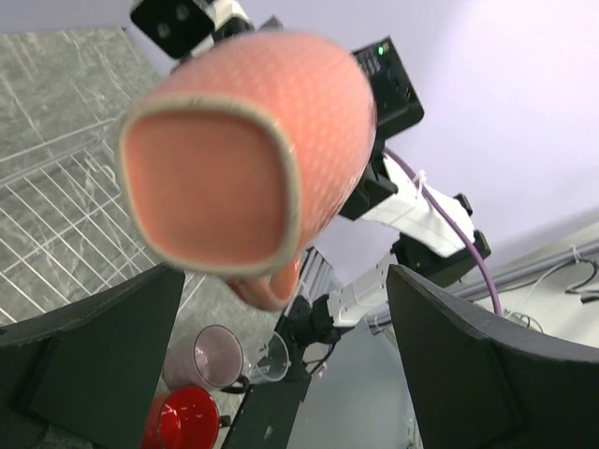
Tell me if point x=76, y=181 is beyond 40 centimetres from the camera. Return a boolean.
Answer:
true
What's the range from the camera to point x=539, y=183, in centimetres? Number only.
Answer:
80.3
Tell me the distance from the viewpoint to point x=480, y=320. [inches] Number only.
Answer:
3.5
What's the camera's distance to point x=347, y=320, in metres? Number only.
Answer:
0.677
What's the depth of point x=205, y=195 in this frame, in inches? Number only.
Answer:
3.5
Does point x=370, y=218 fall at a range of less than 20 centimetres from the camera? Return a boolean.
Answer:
false
